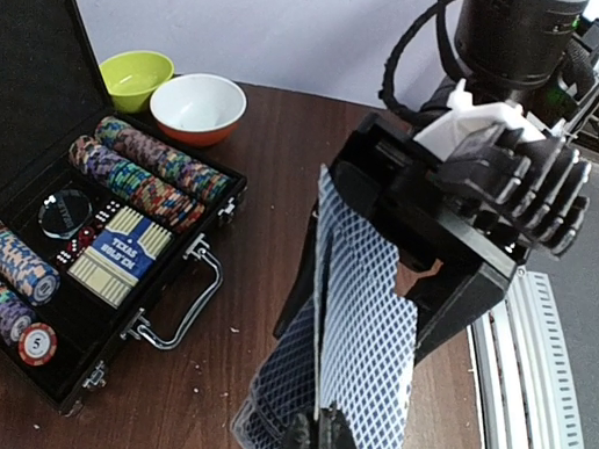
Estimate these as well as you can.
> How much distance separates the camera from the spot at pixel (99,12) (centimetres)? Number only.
53.5
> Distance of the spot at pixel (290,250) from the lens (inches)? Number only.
16.2
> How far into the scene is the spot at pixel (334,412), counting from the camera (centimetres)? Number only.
8.6
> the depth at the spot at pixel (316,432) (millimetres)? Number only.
84
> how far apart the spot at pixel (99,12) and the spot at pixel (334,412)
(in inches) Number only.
27.4
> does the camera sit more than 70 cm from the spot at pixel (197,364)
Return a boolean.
False
